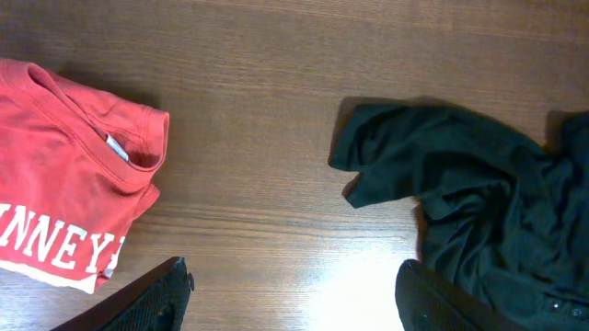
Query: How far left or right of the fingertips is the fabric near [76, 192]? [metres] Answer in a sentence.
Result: Compared with the fingertips, the fabric near [76, 192] sits off to the side by 0.214 metres to the left.
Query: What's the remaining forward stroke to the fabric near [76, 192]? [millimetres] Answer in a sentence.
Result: Only counting the approach direction, the fabric near [76, 192] is forward of the fingertip plane by 181 millimetres.
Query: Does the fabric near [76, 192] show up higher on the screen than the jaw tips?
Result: Yes.
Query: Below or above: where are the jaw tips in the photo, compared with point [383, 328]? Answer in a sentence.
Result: The jaw tips appear above point [383, 328] in the photo.
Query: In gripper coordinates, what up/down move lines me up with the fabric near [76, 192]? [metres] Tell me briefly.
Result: It's 0.075 metres down in the gripper's frame.
